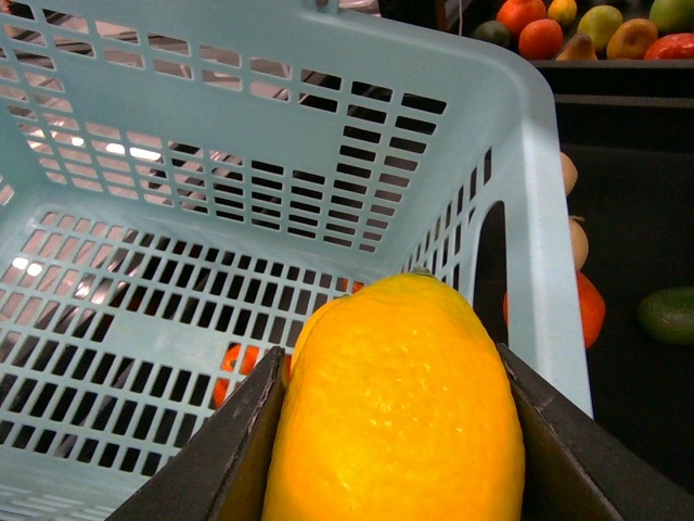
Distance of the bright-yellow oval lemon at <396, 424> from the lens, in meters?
0.070
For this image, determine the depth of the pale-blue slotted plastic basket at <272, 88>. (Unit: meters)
0.259
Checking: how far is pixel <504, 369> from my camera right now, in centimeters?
8.3
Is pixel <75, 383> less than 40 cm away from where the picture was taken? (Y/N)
Y.
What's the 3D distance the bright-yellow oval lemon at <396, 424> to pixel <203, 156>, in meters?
0.269
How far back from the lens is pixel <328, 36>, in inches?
8.7
